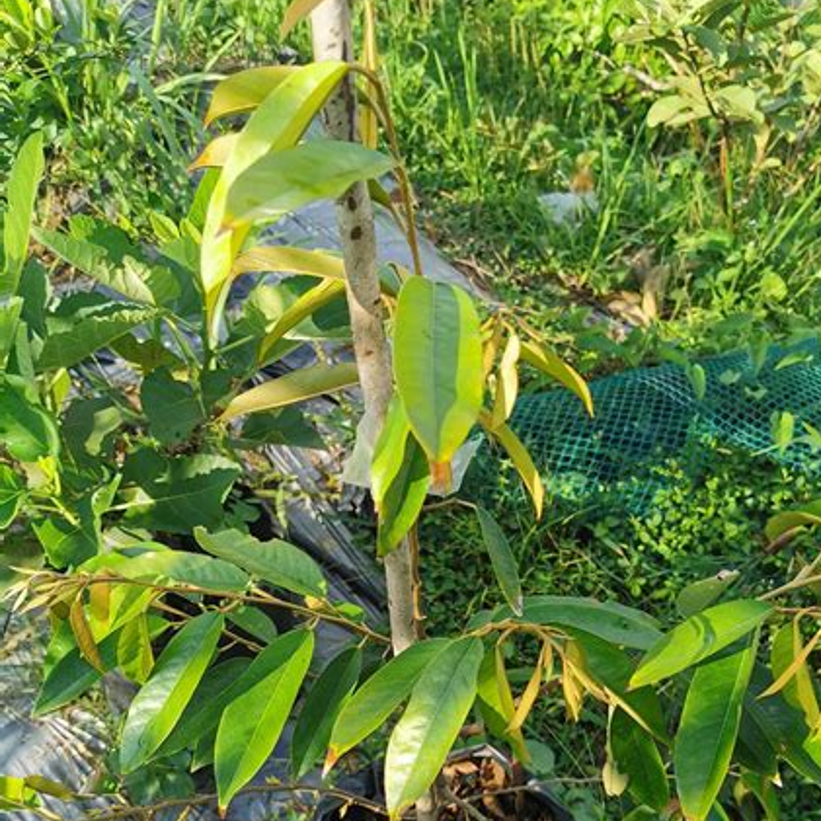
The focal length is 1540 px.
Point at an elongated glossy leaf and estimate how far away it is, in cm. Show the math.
Pixel: (250, 149)
Edge pixels: (213, 328), (312, 63)
Span in the image = √((312 − 213)² + (328 − 63)²) = 283 px
Physical span ≈ 18.9 cm
Depth = focal length × physical span ÷ span in the image = 1540 × 18.9 ÷ 283 = 102.8 cm
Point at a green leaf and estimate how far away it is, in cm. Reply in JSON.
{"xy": [710, 730], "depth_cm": 128.3}
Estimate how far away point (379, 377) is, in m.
1.263
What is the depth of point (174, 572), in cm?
133.4
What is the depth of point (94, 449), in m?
1.975
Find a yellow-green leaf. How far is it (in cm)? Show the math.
Pixel: (437, 363)
Edge pixels: (430, 279), (447, 463)
Span in the image = √((447 − 430)² + (463 − 279)²) = 185 px
Physical span ≈ 12.7 cm
Depth = focal length × physical span ÷ span in the image = 1540 × 12.7 ÷ 185 = 105.7 cm
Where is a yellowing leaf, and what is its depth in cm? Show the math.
Pixel: (291, 389)
Edge pixels: (219, 418), (355, 369)
Span in the image = √((355 − 219)² + (418 − 369)²) = 145 px
Physical span ≈ 13.4 cm
Depth = focal length × physical span ÷ span in the image = 1540 × 13.4 ÷ 145 = 142.3 cm
